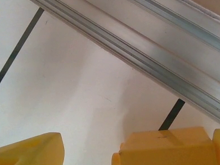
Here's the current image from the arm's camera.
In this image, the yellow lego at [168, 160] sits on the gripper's right.
